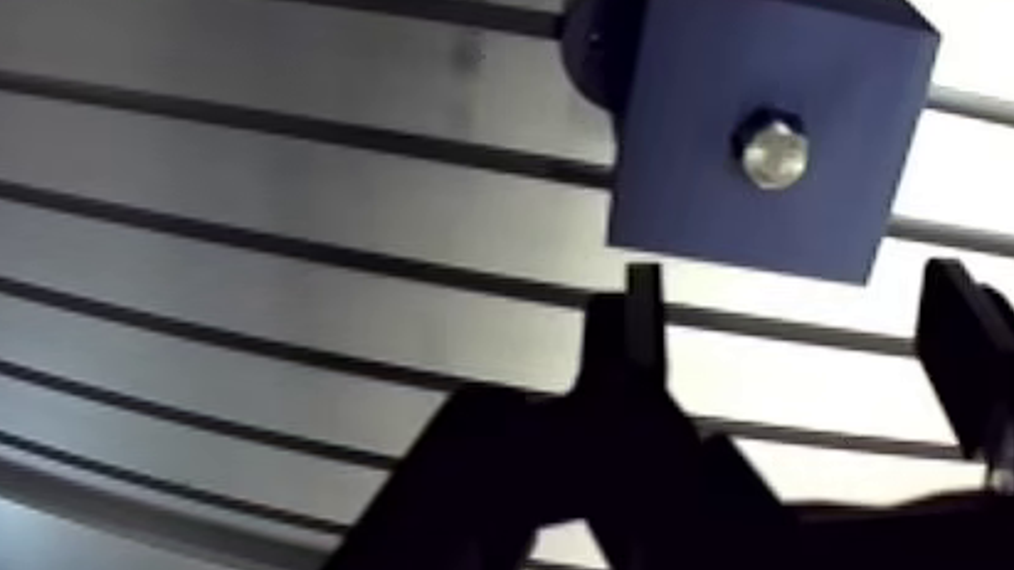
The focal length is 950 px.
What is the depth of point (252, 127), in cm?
32.3
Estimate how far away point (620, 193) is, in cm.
24.8
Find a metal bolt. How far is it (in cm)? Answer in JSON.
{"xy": [770, 139], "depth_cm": 23.2}
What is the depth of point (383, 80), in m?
0.310
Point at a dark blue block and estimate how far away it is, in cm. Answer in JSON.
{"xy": [780, 33], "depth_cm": 22.9}
